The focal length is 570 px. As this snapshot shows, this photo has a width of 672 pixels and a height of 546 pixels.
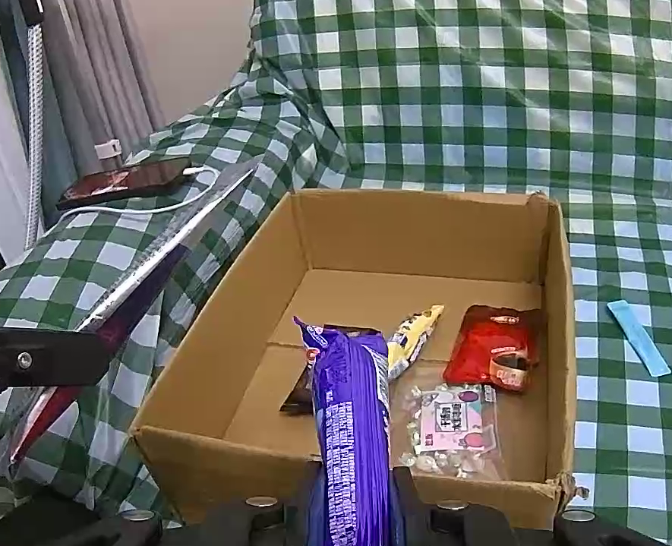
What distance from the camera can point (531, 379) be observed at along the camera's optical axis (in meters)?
0.466

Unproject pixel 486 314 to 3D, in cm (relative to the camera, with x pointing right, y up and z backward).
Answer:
(14.7, -3.9, -54.3)

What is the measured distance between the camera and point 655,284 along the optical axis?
0.585 meters

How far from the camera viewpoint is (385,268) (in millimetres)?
633

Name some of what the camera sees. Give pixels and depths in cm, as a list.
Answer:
- blue strip [638,338]: 52.2 cm
- purple snack pack [353,444]: 13.5 cm
- cardboard box [263,459]: 32.2 cm

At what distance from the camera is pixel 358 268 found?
64.3 centimetres

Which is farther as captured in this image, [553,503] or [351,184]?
[351,184]

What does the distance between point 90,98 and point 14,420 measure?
73.9 cm

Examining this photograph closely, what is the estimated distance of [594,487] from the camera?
15.49 inches

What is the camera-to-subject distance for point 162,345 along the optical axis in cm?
52.3

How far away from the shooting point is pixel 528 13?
69.1 centimetres

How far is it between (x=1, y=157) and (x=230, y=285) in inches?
36.84

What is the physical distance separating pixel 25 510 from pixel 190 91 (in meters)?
0.982

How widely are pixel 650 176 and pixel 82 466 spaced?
77.1 cm

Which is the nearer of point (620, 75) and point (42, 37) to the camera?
point (620, 75)

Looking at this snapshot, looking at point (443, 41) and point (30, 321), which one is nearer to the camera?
point (30, 321)

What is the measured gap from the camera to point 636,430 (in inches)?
17.02

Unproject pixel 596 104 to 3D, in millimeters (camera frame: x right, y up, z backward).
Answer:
(351, 240, -699)
